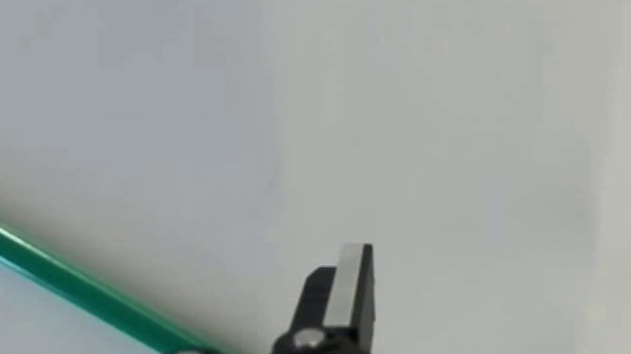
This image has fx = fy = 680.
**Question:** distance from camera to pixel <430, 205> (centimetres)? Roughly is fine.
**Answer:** approximately 19cm

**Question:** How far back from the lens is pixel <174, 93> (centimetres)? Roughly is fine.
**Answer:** approximately 20cm

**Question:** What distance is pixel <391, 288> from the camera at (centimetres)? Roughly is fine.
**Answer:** approximately 19cm

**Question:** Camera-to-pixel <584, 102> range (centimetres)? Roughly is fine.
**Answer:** approximately 18cm

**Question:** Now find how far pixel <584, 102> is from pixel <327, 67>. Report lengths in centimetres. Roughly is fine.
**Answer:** approximately 7cm

